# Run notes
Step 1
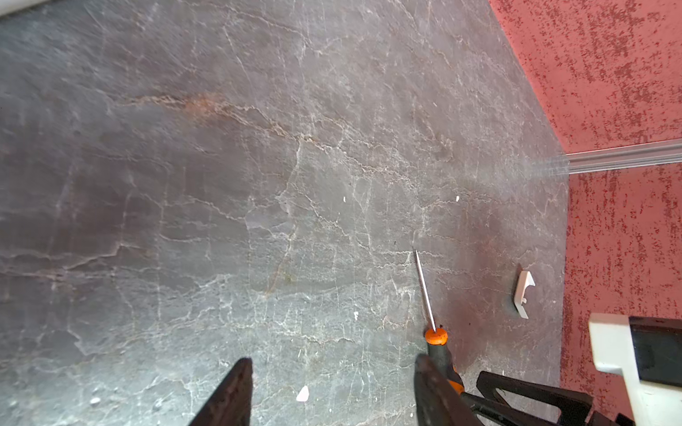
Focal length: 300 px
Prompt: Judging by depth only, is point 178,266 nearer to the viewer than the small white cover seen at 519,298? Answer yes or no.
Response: yes

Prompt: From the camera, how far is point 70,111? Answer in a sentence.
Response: The camera is separated from point 70,111 by 0.117 meters.

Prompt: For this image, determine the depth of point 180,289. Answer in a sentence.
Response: The distance between the lens and point 180,289 is 0.143 meters.

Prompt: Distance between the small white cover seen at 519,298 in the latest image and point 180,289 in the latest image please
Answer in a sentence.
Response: Point 180,289 in the latest image lies at a distance from the small white cover seen at 519,298 in the latest image of about 0.432 meters.

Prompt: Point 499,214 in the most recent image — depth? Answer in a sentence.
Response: The image puts point 499,214 in the most recent image at a depth of 0.410 meters.

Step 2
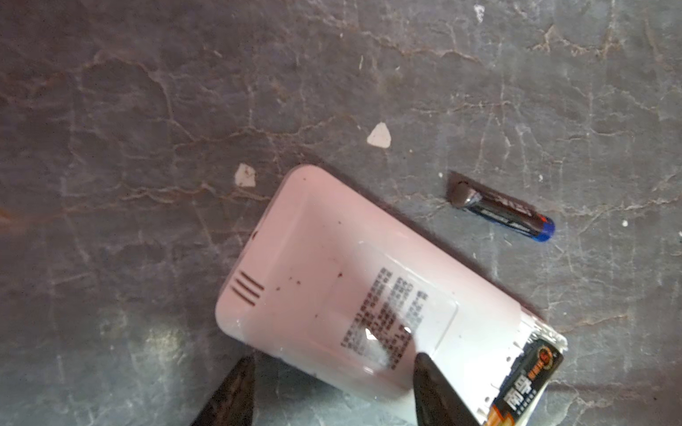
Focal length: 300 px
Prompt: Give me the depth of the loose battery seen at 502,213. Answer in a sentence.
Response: The loose battery seen at 502,213 sits 0.112 meters from the camera.

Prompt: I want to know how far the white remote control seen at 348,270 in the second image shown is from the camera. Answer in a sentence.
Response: Measured from the camera, the white remote control seen at 348,270 in the second image shown is 0.091 meters away.

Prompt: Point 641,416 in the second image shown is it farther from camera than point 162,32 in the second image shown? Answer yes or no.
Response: yes

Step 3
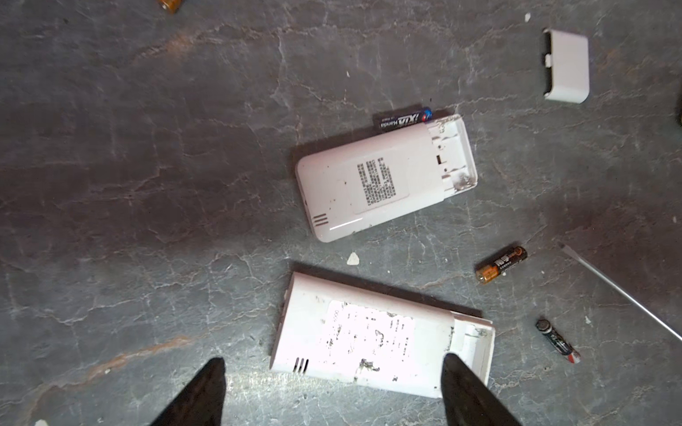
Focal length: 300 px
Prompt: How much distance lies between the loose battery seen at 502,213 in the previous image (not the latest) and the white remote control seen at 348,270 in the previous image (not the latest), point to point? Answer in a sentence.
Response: distance from the loose battery seen at 502,213 in the previous image (not the latest) to the white remote control seen at 348,270 in the previous image (not the latest) is roughly 0.063 meters

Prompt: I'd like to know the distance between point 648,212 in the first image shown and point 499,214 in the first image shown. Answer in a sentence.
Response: The vector from point 648,212 in the first image shown to point 499,214 in the first image shown has a length of 0.449 meters.

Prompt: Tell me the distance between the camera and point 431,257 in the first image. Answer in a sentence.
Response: Measured from the camera, point 431,257 in the first image is 0.295 meters away.

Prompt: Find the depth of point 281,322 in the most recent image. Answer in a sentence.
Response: The distance from the camera to point 281,322 in the most recent image comes out to 0.183 meters.

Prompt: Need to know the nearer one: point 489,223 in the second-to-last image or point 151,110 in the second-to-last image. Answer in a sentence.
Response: Of point 489,223 in the second-to-last image and point 151,110 in the second-to-last image, the one in front from the camera's view is point 151,110 in the second-to-last image.

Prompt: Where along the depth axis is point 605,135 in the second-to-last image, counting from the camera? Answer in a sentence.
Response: The z-distance from the camera to point 605,135 in the second-to-last image is 0.134 meters.

